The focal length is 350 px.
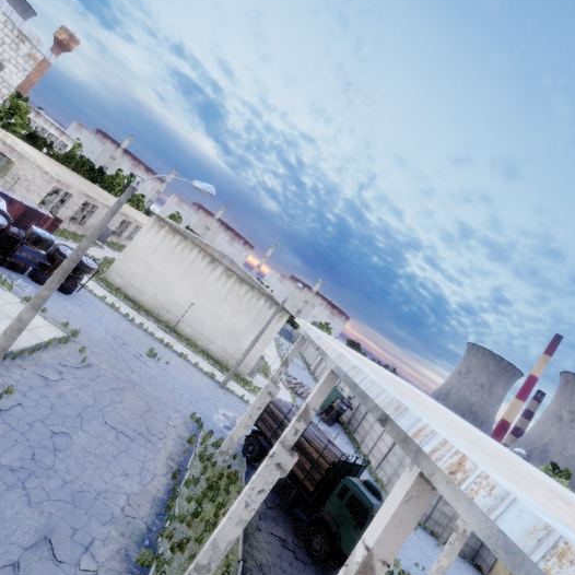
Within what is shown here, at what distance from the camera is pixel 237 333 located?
34332 mm

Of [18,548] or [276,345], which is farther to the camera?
[276,345]

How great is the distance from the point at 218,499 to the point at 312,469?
4.69m

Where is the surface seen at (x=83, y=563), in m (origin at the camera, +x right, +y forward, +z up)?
(-5.21, 9.66, -7.04)

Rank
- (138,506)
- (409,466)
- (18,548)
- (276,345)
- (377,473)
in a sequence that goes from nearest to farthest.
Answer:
(409,466) < (18,548) < (138,506) < (377,473) < (276,345)

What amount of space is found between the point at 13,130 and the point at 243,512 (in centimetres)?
5456

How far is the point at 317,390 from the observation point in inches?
441

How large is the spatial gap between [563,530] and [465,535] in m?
20.9

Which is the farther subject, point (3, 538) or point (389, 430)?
point (3, 538)

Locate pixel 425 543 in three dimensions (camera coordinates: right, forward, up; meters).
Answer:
(10.76, 28.28, -19.76)

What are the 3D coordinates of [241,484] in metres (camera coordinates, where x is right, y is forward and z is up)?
(-2.27, 18.09, -9.68)

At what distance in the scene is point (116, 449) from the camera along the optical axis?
47.0 ft

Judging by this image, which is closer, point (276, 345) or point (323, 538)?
point (323, 538)

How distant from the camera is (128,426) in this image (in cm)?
1606

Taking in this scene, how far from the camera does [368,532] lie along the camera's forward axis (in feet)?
17.8

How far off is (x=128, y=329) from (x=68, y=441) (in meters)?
14.4

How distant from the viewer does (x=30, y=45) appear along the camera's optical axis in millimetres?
15127

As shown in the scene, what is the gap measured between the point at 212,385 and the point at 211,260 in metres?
11.9

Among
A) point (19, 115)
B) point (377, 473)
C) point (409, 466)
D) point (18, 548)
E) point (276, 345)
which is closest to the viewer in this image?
point (409, 466)

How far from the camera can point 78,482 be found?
11797 millimetres

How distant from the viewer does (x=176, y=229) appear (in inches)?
1323

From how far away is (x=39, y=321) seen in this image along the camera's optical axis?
19.0 meters

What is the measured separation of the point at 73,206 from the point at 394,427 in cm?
4379
